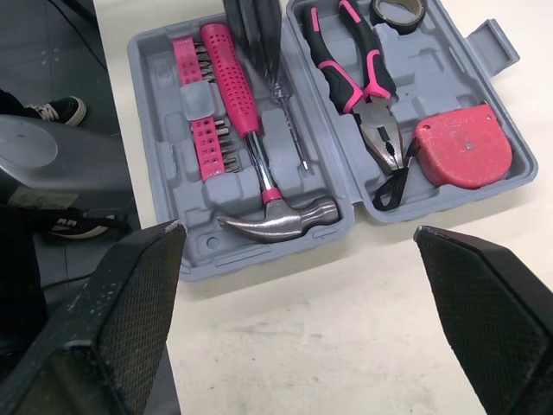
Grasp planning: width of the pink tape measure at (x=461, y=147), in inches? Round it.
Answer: 2
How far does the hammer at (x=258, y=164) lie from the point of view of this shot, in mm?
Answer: 227
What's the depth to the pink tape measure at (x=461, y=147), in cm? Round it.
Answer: 22
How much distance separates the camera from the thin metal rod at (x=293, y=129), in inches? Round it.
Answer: 9
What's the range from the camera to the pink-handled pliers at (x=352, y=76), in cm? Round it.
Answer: 25
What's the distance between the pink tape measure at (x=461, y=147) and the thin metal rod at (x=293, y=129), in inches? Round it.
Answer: 4
